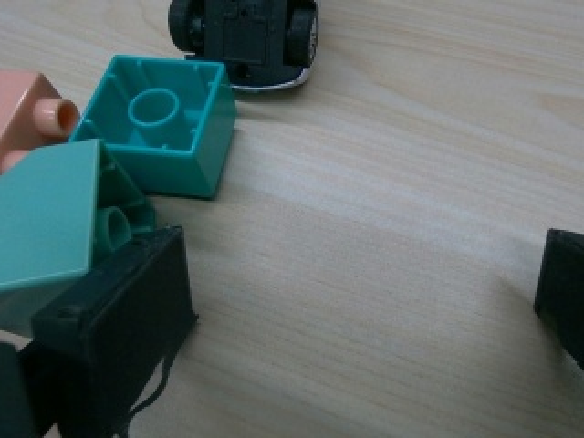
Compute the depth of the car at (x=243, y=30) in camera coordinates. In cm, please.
11.8
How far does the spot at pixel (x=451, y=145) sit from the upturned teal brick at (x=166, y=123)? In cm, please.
8.3
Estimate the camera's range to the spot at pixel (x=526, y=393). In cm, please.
8.6
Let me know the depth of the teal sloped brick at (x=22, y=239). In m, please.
0.078
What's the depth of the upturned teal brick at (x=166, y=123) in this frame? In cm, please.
10.3
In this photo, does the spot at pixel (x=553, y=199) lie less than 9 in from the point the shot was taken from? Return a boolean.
True
